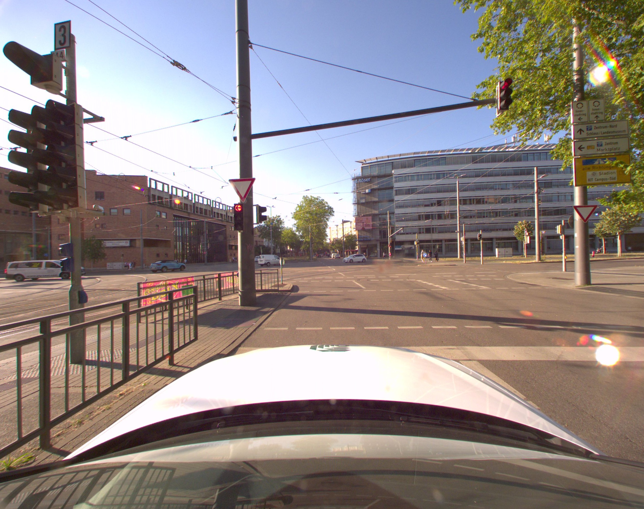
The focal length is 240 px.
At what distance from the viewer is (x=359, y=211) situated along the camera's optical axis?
64592 mm

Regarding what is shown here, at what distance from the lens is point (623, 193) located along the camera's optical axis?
9.54 meters

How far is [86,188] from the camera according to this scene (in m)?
3.24

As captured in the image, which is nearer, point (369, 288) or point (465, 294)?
point (465, 294)

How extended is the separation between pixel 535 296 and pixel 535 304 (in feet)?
4.64

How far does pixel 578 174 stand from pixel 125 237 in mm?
68926

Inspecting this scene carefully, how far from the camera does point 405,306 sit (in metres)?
7.02

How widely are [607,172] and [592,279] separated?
15.8 ft

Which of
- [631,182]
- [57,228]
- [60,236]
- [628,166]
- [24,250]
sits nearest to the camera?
[628,166]

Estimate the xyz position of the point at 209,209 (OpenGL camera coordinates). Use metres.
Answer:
(-36.86, 13.69, -75.93)

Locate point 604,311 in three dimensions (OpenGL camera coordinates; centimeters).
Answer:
(706, -146, -612)

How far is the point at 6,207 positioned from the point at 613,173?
8738 cm

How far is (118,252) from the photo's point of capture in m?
52.3

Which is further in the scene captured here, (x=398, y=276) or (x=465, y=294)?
(x=398, y=276)

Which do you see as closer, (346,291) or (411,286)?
(346,291)

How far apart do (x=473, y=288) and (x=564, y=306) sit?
342cm

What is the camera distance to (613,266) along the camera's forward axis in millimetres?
18905

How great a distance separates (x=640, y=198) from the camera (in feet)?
31.8

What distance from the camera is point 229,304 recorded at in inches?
299

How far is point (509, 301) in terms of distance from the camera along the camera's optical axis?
753 cm

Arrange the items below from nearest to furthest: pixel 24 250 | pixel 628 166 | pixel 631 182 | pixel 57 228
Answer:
pixel 628 166 < pixel 631 182 < pixel 24 250 < pixel 57 228

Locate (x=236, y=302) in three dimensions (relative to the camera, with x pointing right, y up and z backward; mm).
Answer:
(-2984, -1625, -8013)

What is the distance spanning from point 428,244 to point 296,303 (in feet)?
192
